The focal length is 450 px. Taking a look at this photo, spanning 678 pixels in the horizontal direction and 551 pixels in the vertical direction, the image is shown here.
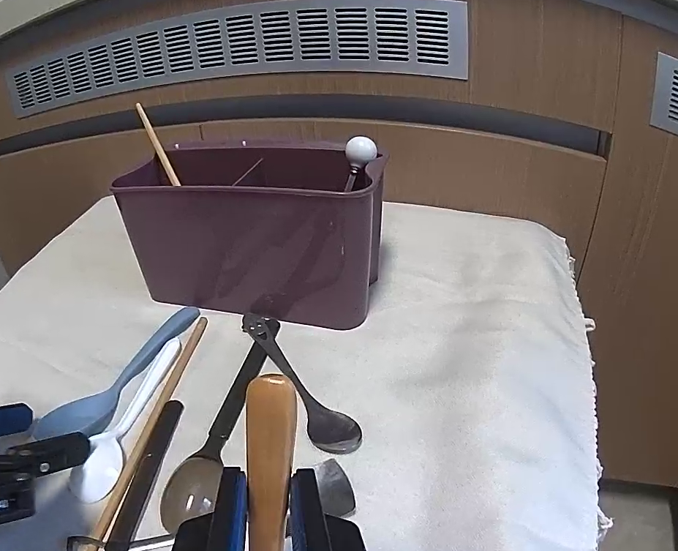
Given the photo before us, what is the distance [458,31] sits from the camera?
1.214ft

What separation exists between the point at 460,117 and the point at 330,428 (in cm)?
33.2

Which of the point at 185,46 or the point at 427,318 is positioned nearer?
the point at 427,318

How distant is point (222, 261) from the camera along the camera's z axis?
0.30 meters

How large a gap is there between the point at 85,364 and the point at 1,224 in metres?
0.57

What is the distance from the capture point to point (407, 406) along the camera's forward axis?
0.25 metres

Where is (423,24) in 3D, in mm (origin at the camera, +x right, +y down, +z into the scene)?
(86, -239, 374)

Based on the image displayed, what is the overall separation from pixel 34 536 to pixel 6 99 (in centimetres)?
61.1

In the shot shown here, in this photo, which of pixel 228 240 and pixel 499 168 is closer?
pixel 228 240

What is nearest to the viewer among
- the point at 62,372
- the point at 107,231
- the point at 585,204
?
the point at 62,372

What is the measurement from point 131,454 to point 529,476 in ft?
0.73

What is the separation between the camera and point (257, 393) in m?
0.10

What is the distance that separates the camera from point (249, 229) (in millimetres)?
281

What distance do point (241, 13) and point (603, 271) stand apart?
468 mm

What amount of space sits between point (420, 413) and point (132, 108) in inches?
18.45

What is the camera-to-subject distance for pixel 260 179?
0.34 metres

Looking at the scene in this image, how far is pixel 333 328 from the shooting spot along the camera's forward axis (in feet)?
1.03

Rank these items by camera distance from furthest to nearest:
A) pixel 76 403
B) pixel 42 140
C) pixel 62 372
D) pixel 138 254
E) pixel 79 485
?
pixel 42 140 > pixel 138 254 > pixel 62 372 > pixel 76 403 > pixel 79 485

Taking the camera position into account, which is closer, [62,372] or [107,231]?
[62,372]

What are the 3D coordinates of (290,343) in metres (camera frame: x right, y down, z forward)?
(-0.033, 0.046, 0.302)

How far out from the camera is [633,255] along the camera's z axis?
1.420 ft

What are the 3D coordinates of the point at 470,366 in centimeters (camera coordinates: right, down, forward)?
(8.4, 5.4, 27.2)

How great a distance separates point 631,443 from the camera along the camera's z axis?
574 mm
